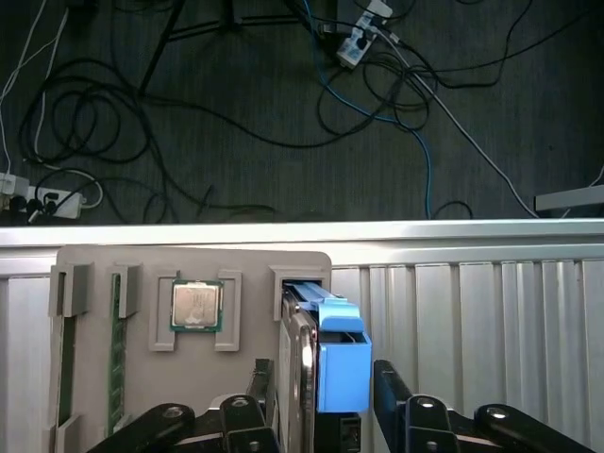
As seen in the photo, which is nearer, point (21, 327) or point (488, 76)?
point (21, 327)

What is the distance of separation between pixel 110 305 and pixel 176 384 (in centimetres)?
7.8

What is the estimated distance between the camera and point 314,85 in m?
1.163

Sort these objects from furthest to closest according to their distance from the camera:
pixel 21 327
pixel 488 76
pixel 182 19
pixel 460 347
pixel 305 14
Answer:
pixel 488 76 → pixel 182 19 → pixel 305 14 → pixel 460 347 → pixel 21 327

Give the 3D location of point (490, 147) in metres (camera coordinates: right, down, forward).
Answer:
(0.619, -0.274, 1.219)

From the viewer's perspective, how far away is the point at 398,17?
1.205m

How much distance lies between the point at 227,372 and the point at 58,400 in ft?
0.389

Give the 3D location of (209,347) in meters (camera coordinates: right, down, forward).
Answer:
(-0.071, 0.089, 0.283)

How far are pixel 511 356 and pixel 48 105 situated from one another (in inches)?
50.43

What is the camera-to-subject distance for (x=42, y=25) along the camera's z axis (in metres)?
1.086

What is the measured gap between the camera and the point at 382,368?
14.8cm

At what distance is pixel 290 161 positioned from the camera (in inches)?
45.00

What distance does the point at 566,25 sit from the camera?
1.259 meters

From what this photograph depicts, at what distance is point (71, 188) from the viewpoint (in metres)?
1.068

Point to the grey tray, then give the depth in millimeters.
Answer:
(142,269), 278 millimeters

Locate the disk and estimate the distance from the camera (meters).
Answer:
(330, 373), 0.143 meters

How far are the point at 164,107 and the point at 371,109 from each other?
0.634 m

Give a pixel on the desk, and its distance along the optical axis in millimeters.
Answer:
(472, 302), 319 millimeters

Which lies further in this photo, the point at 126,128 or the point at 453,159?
the point at 453,159

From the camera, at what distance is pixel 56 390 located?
26.2cm
